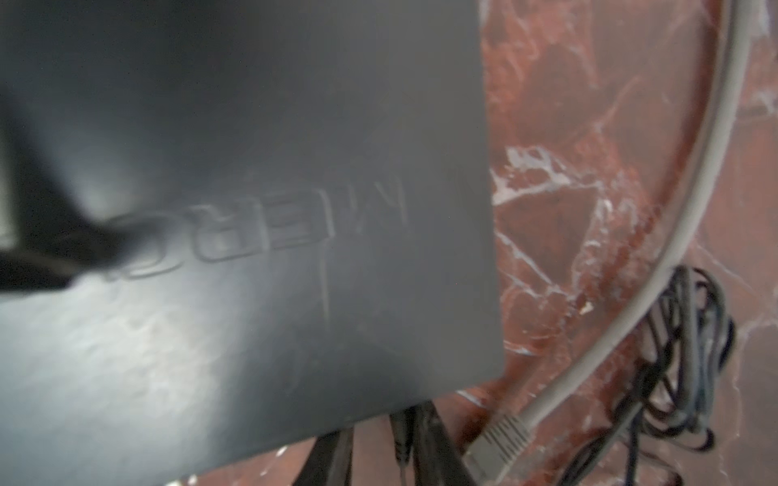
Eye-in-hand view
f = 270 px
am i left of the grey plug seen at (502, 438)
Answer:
Yes
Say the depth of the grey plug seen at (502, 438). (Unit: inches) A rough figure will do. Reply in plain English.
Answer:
Looks like 4 inches.
